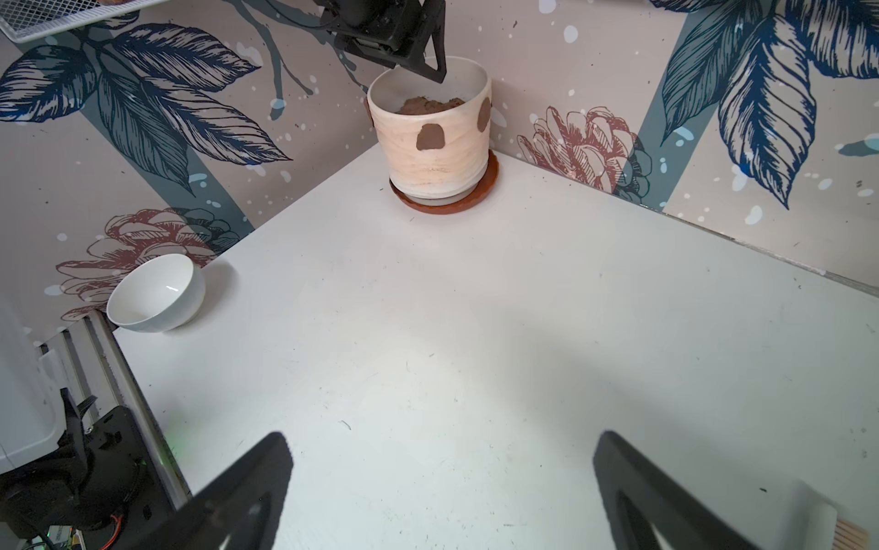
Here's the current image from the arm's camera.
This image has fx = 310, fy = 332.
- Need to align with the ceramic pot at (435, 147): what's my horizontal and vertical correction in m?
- Left: 0.013 m, then up: 0.035 m.
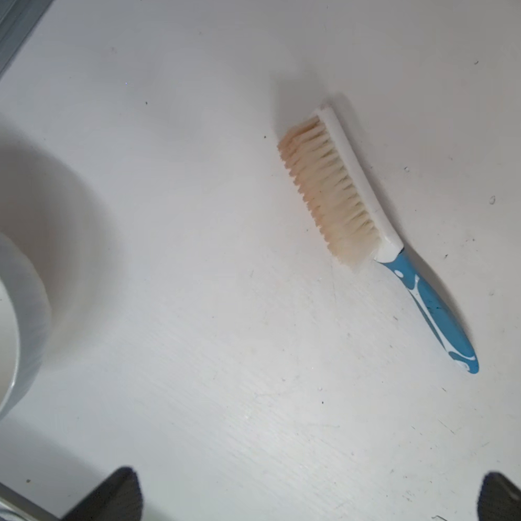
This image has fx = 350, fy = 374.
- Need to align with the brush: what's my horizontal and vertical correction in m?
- Right: 0.003 m, then up: 0.060 m.
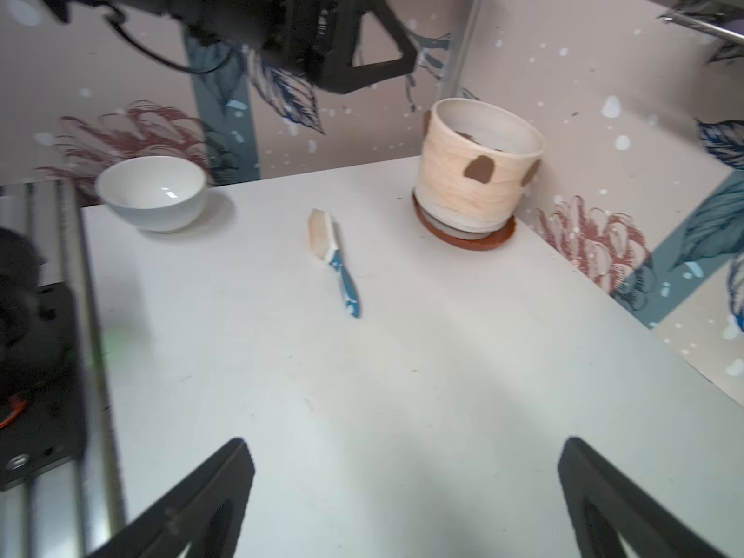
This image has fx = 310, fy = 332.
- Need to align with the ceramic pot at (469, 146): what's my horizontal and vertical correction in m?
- Right: 0.093 m, then up: 0.041 m.
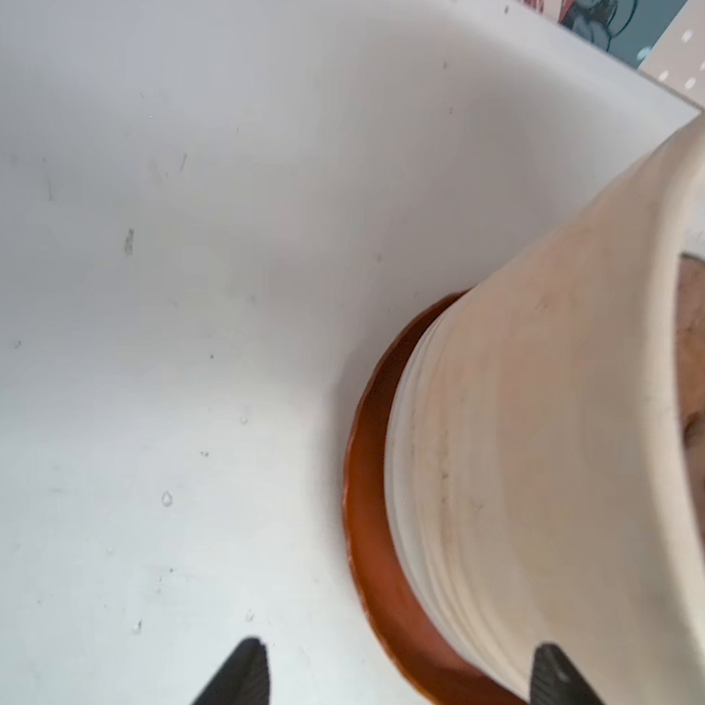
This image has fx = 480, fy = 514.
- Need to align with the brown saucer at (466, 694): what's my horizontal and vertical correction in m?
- Right: 0.031 m, then down: 0.143 m.
